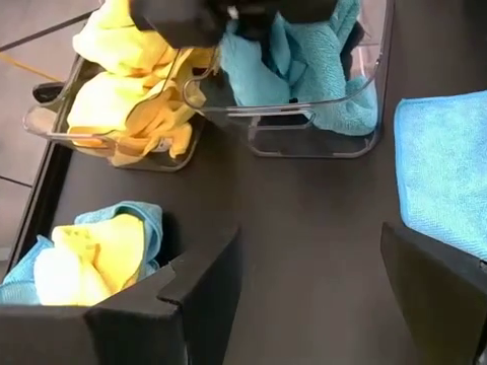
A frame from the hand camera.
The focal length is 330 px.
<question>Suppose you stand behind the camera facing the same way. Which shoulder, right or left, is the yellow cloth seen at (85, 269) closer to?</question>
<answer>left</answer>
<question>Scanning the photo from its left edge to its right, does the centre come before or after the teal towel seen at (15, 292)?</question>
<answer>after</answer>
